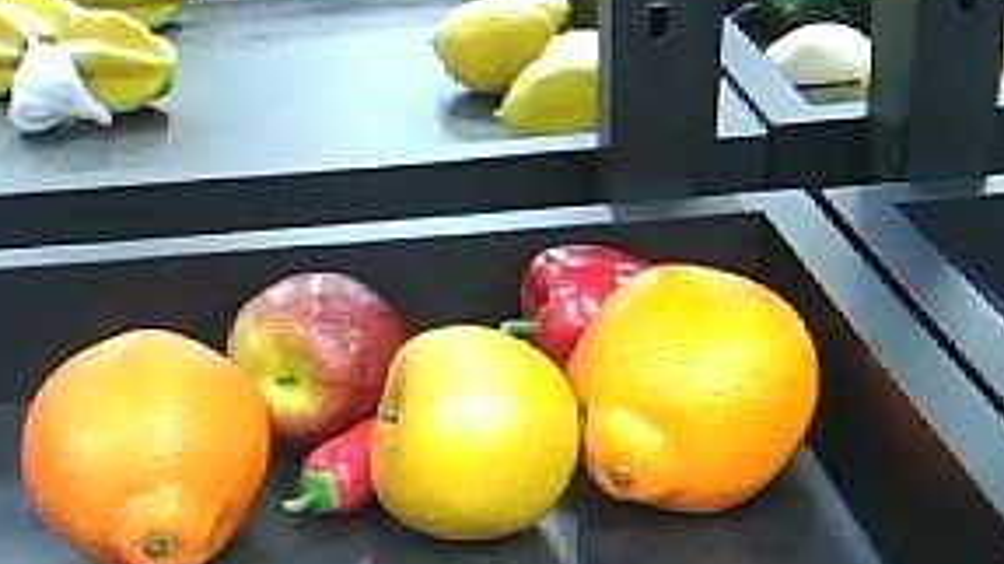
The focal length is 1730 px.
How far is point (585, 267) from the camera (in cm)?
75.5
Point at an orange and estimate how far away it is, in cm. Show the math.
Pixel: (141, 432)
Opposite edges: (43, 381), (247, 517)
Apparent size = √((247 - 43)² + (517 - 381)²) = 245 px
Actual size ≈ 9.4 cm
Depth = focal length · actual size / apparent size = 1730 · 9.4 / 245 = 66.4 cm
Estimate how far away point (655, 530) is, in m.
0.681
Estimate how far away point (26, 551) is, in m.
0.696
